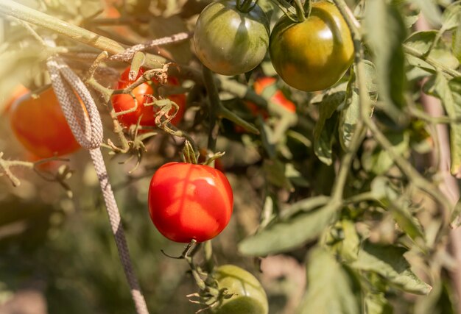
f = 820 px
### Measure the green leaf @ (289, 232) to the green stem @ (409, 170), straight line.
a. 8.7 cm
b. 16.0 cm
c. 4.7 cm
a.

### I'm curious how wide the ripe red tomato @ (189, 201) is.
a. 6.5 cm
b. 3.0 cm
a.

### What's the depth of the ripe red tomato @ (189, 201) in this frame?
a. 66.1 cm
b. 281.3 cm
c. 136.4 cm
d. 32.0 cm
a.

